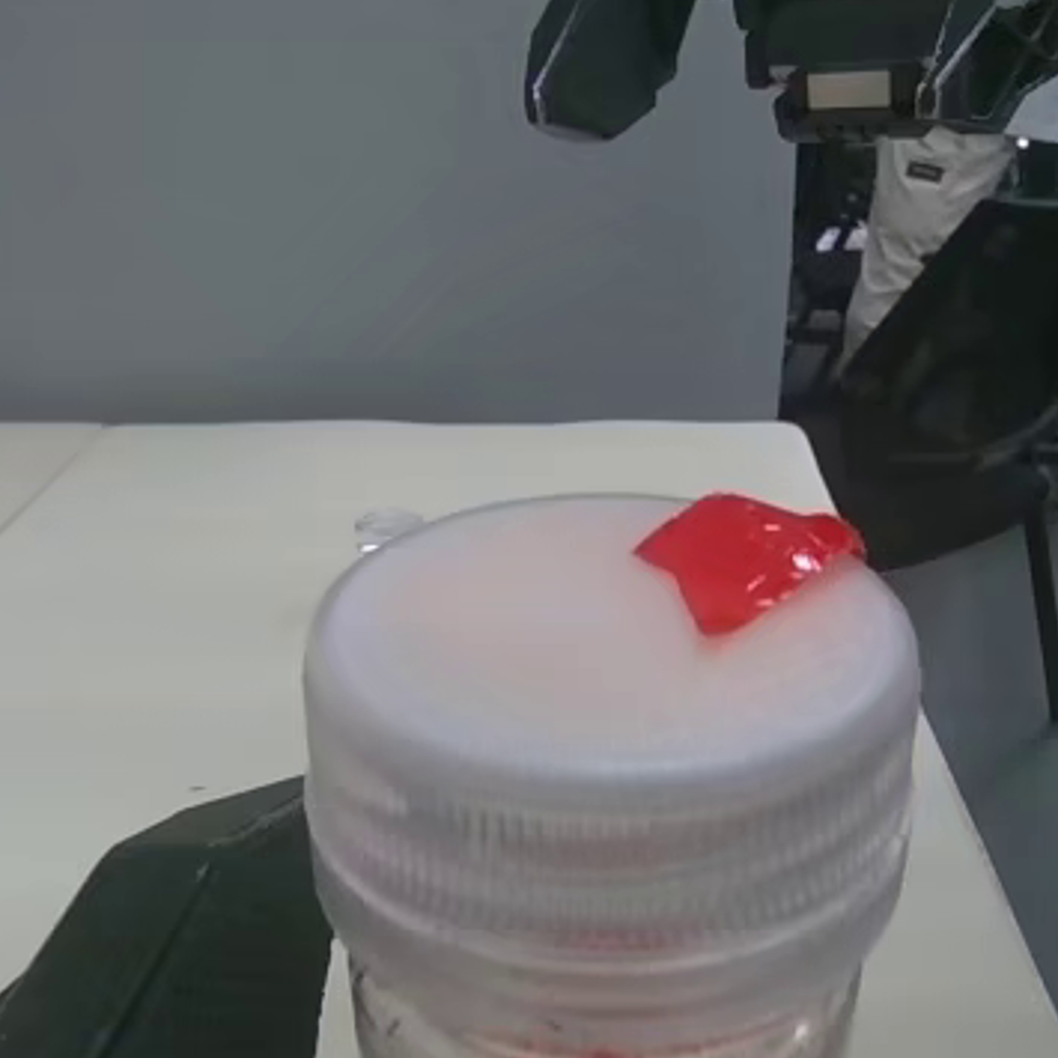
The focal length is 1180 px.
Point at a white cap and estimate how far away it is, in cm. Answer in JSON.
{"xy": [600, 818], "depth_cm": 5.9}
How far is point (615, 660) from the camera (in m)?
0.065
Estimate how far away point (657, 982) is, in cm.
6.2
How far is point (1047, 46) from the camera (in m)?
0.300
